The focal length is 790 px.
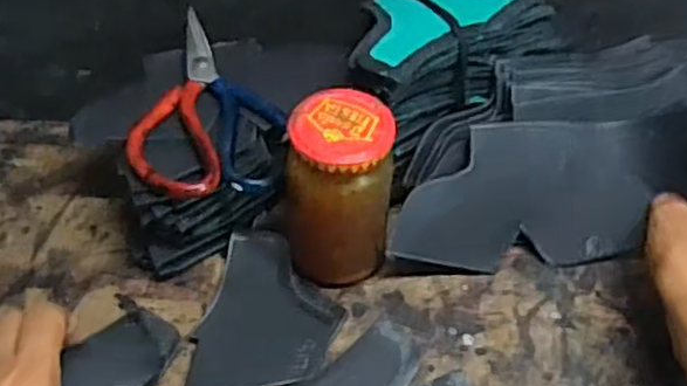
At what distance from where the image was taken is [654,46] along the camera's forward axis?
58.0cm

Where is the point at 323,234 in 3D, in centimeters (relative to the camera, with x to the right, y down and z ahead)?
(-1.2, 2.5, 47.2)

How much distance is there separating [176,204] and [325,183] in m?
0.10

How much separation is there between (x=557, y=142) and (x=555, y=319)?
0.12 metres

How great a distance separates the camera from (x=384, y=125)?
450 millimetres

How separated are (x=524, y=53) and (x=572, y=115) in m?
0.05

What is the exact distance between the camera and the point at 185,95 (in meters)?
0.53

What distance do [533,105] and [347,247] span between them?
0.16 metres

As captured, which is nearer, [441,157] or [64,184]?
[441,157]

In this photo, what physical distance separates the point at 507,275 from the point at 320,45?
0.22m

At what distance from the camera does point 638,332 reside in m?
0.48

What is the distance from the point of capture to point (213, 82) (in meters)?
0.54

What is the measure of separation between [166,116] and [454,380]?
24.6 centimetres

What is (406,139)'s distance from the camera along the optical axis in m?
0.52

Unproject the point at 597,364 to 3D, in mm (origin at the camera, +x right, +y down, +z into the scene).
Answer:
(149, 102, 467)

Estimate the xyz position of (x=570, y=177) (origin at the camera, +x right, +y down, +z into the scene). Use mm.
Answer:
(147, -9, 521)

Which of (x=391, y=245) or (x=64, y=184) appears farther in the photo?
(x=64, y=184)

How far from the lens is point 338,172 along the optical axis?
435mm

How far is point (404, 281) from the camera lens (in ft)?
1.68

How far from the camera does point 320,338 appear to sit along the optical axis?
1.534 ft
